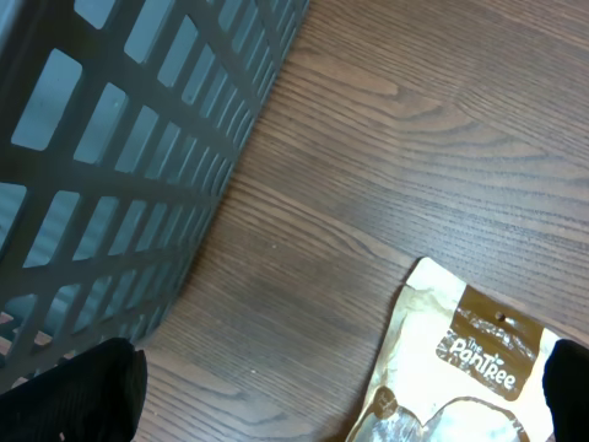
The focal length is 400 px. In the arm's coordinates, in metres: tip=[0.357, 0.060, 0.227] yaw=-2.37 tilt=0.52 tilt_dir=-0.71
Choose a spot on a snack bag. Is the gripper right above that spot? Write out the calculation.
Snack bag: pixel (455, 382)
Spot straight below the gripper: (342, 279)
Offset right in the image ≈ 0.088 m
Offset up in the image ≈ -0.074 m
Image right, in the arm's axes = (cos(yaw), sin(yaw)) = (cos(-2.37), sin(-2.37)) = (-0.717, -0.697)
Image up, in the arm's axes = (-sin(yaw), cos(yaw)) = (0.697, -0.717)
Move = offset right * image right + offset up * image up = 0.088 * (-0.717, -0.697) + (-0.074) * (0.697, -0.717) = (-0.115, -0.008) m
Goal = tip + move = (0.357, 0.060) + (-0.115, -0.008) = (0.242, 0.052) m
Length of the move = sqrt((-0.115)^2 + (-0.008)^2) = 0.115 m
Lined up (within 0.02 m)? 0.115 >= 0.02, so no
